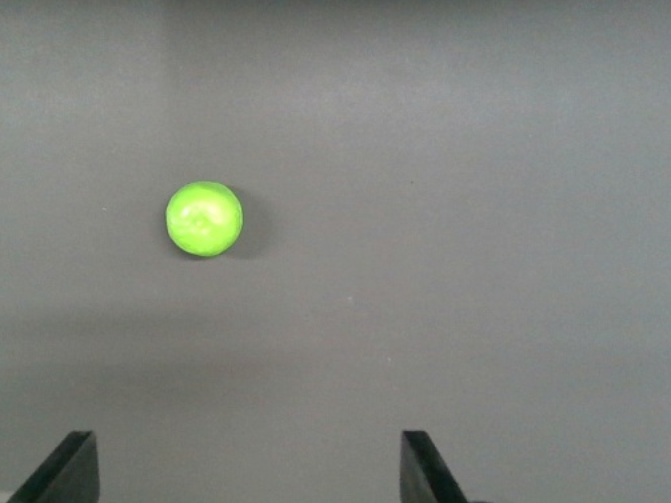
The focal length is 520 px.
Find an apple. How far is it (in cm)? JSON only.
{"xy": [204, 218], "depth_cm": 50.2}
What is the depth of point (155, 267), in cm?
58.3
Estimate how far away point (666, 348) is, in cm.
60.0
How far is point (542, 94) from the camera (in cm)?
54.5
